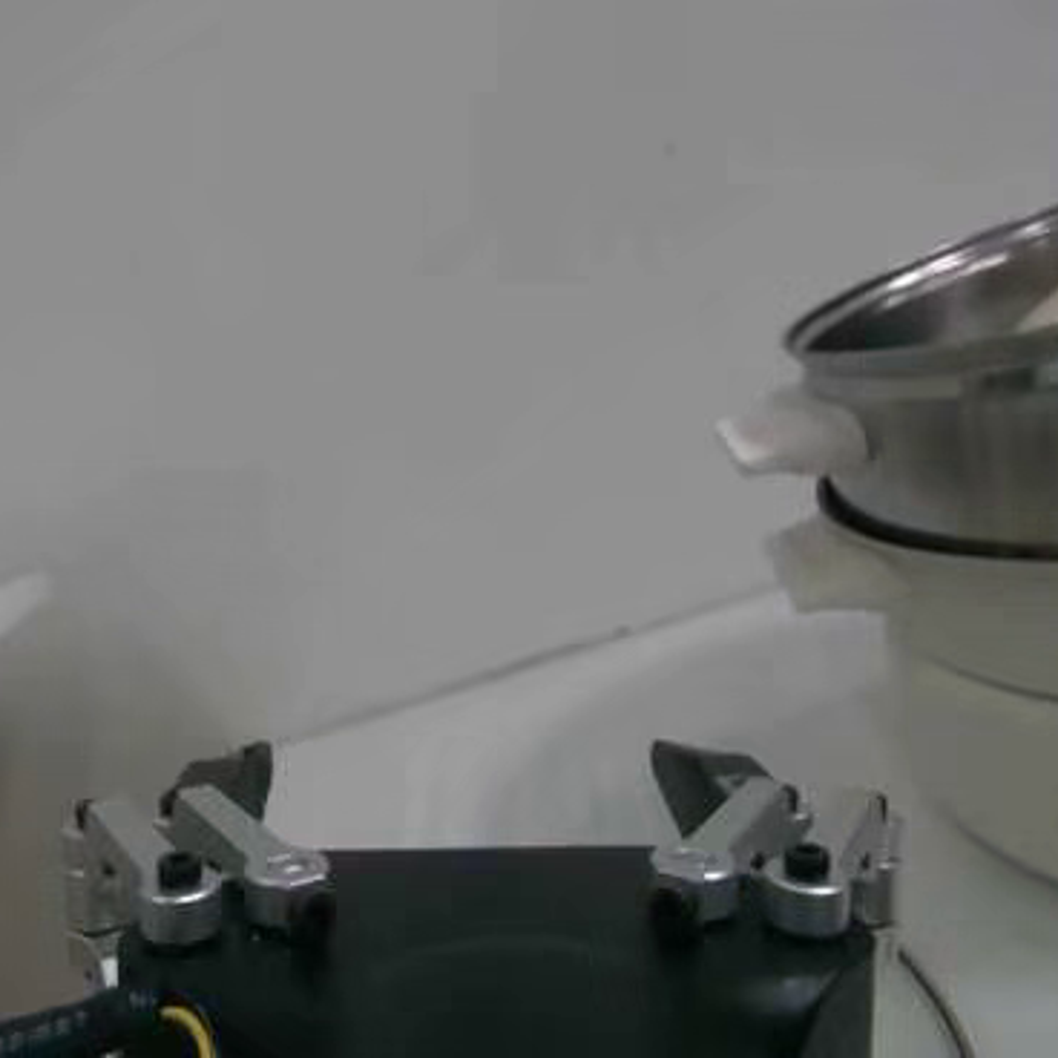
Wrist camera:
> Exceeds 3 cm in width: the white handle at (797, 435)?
Yes
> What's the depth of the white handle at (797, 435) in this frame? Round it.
36 cm
